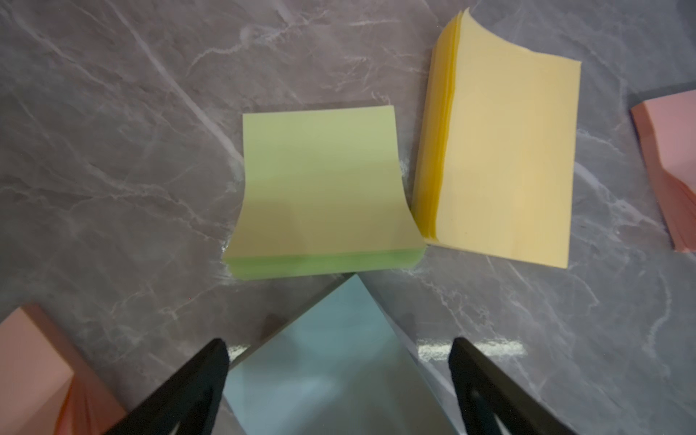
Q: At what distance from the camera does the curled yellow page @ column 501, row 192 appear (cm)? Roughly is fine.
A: 12
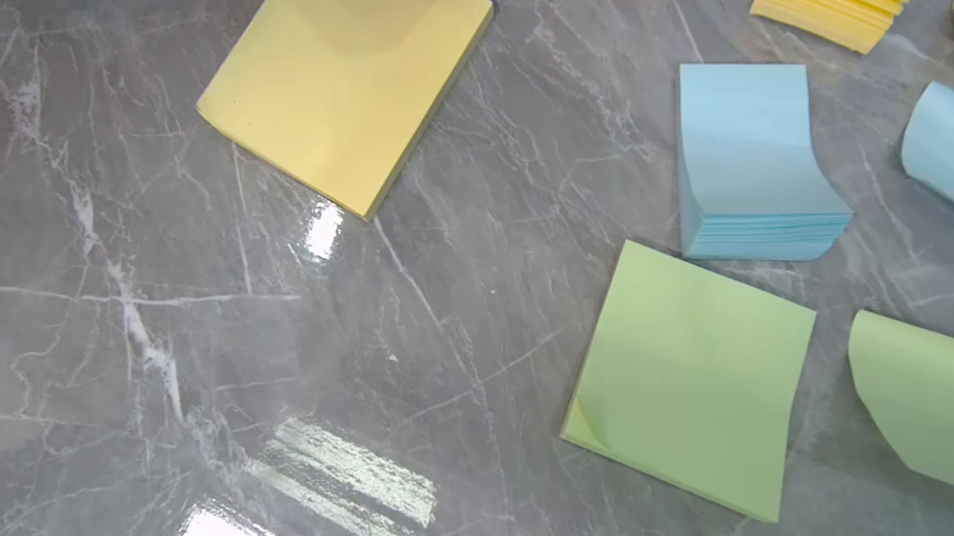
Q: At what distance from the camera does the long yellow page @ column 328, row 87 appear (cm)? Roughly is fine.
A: 23
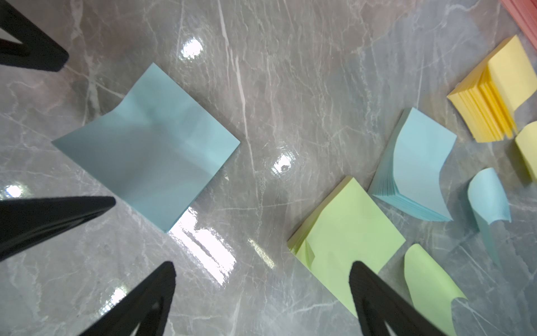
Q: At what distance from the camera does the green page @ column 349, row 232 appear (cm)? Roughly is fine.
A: 16
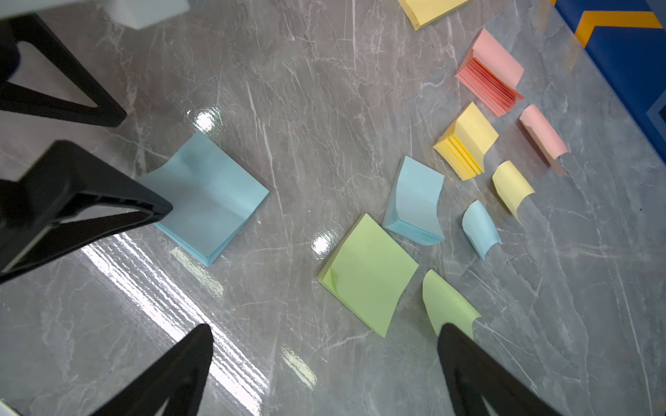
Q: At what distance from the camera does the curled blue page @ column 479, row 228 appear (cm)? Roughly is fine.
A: 27
